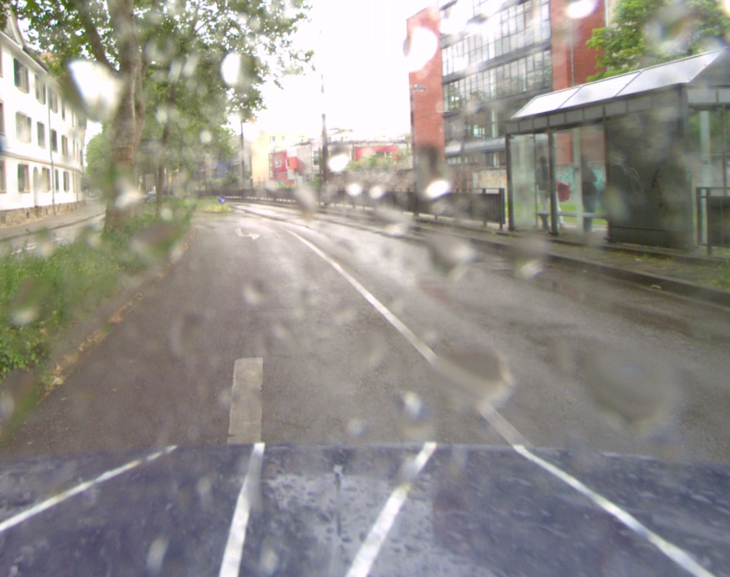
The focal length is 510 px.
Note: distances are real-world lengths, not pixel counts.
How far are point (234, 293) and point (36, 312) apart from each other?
321 cm

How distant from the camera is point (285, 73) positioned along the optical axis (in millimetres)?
17328

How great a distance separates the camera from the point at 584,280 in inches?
357

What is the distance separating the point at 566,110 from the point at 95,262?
9.66 metres

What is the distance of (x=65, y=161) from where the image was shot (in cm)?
3547

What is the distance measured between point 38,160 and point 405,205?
23.6m

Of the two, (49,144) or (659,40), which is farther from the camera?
(49,144)

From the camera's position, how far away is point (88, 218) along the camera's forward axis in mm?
30910

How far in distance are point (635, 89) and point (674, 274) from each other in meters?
3.39

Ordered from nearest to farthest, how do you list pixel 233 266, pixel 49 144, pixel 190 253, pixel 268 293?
pixel 268 293 → pixel 233 266 → pixel 190 253 → pixel 49 144

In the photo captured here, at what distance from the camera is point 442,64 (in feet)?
149

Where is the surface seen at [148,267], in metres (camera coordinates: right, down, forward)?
(-3.85, -0.31, 8.44)

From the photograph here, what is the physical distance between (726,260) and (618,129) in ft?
8.29

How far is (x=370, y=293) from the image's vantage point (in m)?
7.95

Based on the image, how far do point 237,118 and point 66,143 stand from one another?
27.4m

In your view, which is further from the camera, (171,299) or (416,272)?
(416,272)

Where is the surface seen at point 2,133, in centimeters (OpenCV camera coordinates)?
(-1830, -750, 2155)

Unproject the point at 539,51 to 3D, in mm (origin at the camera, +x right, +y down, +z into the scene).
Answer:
(11794, -16451, 35890)

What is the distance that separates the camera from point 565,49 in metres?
34.4

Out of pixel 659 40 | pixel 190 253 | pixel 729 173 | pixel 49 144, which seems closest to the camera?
pixel 729 173

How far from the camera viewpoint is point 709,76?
22.8 feet

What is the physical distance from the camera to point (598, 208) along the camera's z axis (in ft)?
38.0

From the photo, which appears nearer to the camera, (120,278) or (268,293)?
(120,278)
